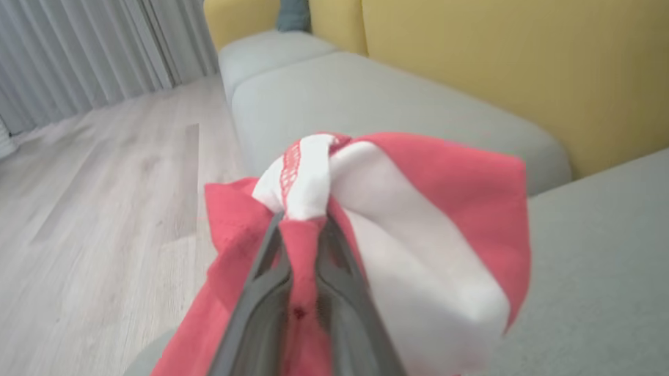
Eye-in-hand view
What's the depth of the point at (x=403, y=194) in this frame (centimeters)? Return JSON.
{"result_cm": 9.9}

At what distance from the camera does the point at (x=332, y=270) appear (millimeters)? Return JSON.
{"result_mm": 81}

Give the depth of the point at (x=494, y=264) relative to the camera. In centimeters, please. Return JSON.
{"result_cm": 9.9}

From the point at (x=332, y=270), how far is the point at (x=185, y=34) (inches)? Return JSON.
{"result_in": 146.3}

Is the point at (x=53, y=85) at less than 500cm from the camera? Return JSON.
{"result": true}

